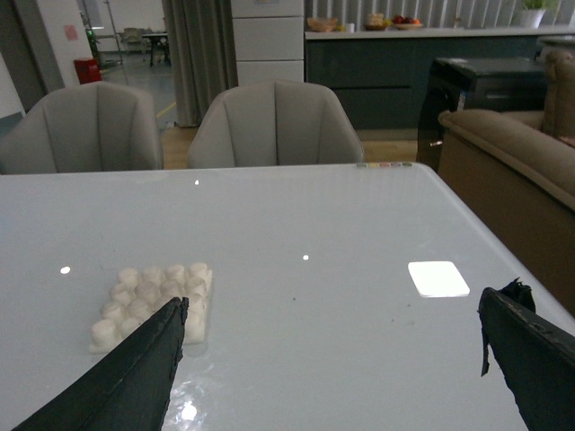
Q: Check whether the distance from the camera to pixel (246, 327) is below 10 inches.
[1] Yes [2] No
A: 2
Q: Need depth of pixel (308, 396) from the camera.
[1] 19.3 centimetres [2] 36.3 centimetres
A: 2
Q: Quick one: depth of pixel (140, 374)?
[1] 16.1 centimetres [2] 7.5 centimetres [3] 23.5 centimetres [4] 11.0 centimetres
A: 2
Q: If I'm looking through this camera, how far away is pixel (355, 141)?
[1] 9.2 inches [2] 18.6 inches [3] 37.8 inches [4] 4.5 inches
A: 3
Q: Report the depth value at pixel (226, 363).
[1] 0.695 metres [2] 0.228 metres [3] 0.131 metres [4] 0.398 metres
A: 4
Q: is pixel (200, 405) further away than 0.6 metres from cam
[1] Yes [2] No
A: 2
